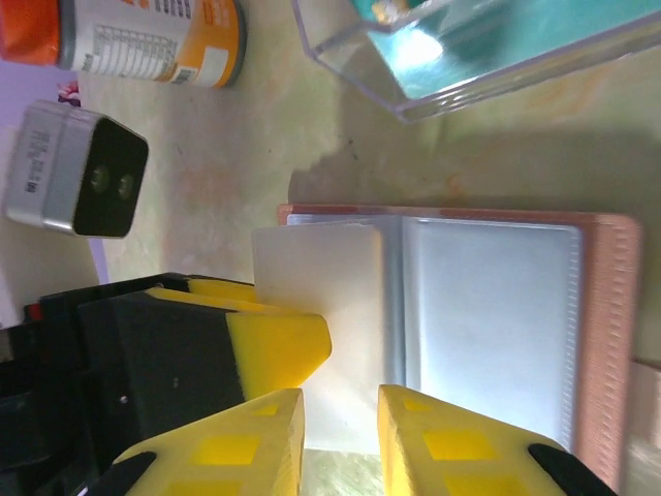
(1) which one closer to camera, the spot at (x=240, y=412) or the spot at (x=218, y=392)?
Solution: The spot at (x=240, y=412)
(2) How far back from the lens is the spot at (x=523, y=436)?
Solution: Around 66mm
(3) Figure out the depth difference between the spot at (x=112, y=44) and the closer spot at (x=454, y=192)
Solution: Around 41mm
